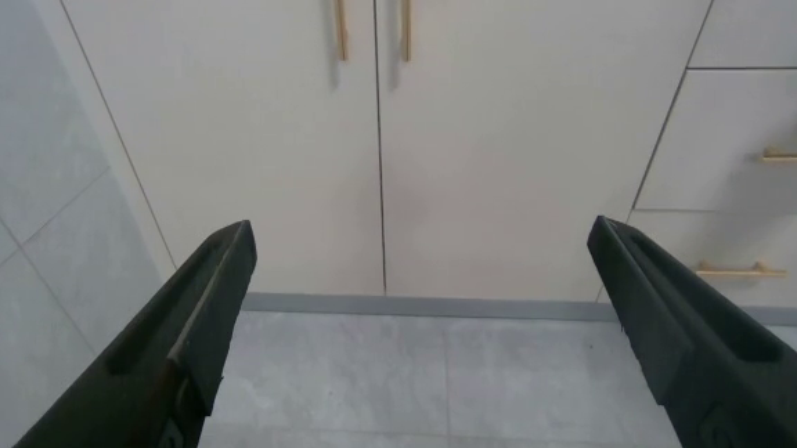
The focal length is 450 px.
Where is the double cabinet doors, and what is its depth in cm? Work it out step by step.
Position in the image: (505, 138)
Endpoints: (127, 150), (652, 150)
Apparent size = 652 - 127 = 525 px
Physical size ≈ 83.4 cm
Depth = focal length × physical size / apparent size = 450 × 83.4 / 525 = 71.5 cm
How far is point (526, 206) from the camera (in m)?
0.780
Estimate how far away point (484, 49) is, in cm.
60.8
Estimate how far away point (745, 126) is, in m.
0.668
